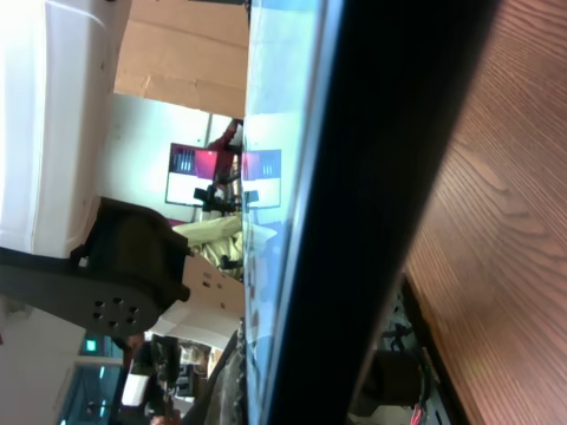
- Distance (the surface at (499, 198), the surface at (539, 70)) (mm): 138
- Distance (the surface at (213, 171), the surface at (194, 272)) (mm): 3260
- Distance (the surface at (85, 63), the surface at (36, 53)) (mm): 23
